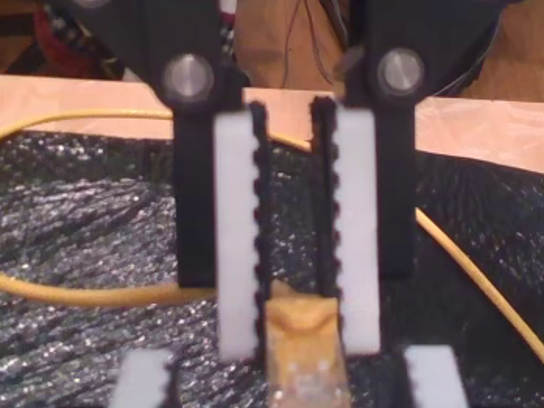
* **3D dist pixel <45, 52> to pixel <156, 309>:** 92.2 cm
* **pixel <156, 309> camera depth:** 49.3 cm
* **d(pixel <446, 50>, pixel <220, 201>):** 4.0 cm
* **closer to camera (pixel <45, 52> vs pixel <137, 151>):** Pixel <137, 151>
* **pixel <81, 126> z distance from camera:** 67.5 cm
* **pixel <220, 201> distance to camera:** 14.3 cm
